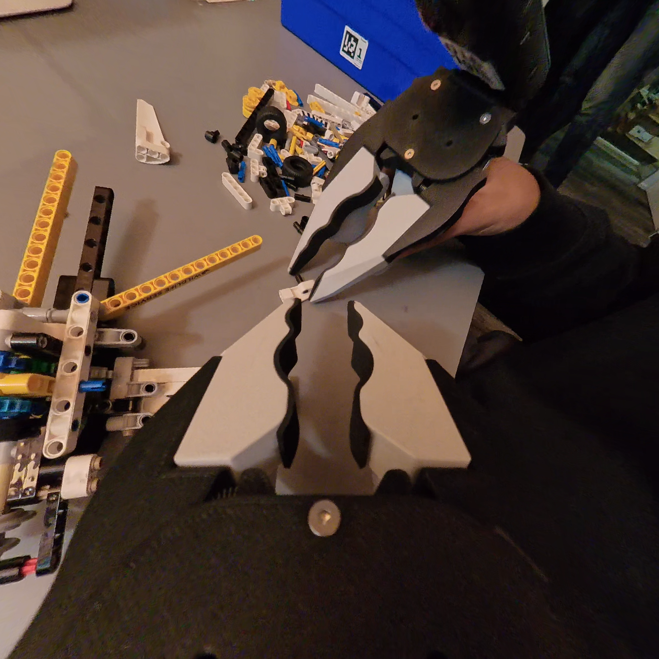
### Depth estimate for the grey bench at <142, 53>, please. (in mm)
Roughly 294 millimetres.

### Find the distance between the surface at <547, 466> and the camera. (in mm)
Roughly 171 millimetres.

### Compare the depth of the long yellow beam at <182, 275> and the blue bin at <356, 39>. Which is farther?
The blue bin.

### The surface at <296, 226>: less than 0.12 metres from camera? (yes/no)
No.

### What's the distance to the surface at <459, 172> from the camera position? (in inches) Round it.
Roughly 6 inches.

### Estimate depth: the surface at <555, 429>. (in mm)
Roughly 185 millimetres.

